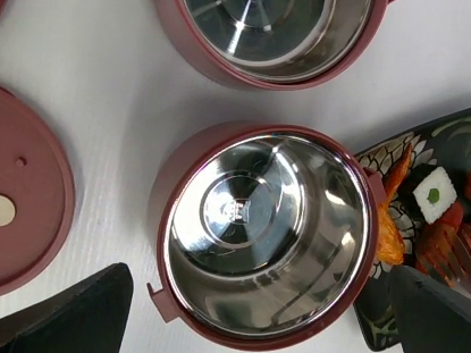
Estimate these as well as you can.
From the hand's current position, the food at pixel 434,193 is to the right.
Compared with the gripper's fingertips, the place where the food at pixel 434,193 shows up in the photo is higher.
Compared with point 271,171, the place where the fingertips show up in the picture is lower.
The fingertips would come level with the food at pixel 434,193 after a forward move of 18 centimeters.
